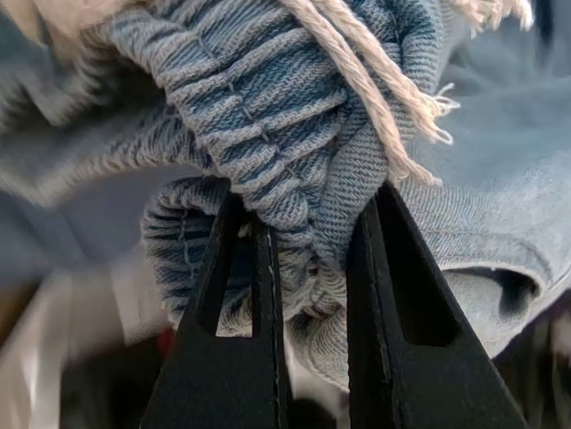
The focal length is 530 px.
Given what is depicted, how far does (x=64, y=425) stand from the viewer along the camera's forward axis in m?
0.605

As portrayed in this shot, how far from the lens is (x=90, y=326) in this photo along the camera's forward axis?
0.608m

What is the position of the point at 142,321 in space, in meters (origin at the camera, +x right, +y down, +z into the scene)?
(-0.174, 0.128, 0.644)

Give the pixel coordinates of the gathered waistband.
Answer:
(261, 105)

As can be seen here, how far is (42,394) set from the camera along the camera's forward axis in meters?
0.588

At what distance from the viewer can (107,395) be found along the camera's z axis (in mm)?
636

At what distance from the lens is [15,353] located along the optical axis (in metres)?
0.572

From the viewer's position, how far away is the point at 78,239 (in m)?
0.304

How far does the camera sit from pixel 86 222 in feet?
0.995

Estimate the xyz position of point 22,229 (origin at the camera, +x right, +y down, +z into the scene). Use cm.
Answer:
(-14.2, 0.8, 28.2)

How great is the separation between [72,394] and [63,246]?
1.248ft

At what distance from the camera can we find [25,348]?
576 millimetres
